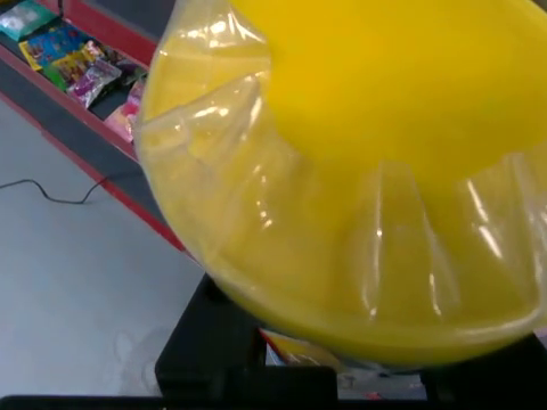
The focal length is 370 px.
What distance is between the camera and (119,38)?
534mm

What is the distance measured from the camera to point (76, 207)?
148.9 cm

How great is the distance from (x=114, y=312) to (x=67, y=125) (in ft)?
2.580

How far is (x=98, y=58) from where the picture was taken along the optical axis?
3.651 ft

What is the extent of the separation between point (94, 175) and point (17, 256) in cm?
39.4

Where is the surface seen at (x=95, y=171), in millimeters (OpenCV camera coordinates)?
(-667, -126, 1451)

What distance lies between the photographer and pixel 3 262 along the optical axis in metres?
1.423

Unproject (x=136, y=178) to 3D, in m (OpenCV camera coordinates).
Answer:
(-0.501, -0.097, 1.406)

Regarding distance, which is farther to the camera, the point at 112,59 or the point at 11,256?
the point at 11,256

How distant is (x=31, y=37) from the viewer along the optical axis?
45.84 inches

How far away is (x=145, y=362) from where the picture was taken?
1.218 meters

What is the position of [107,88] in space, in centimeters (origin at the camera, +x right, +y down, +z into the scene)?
(-45.6, -32.3, 106.3)

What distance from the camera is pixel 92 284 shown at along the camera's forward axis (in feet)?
4.449

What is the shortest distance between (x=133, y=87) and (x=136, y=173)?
0.444 metres

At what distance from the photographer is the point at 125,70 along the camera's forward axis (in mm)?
1085

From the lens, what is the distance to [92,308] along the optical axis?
4.326 feet

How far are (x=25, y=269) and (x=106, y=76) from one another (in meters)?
0.802

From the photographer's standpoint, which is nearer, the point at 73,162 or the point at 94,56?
the point at 94,56

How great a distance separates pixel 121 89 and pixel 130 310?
721mm

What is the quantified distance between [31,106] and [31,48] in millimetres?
587

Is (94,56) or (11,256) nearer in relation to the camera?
(94,56)
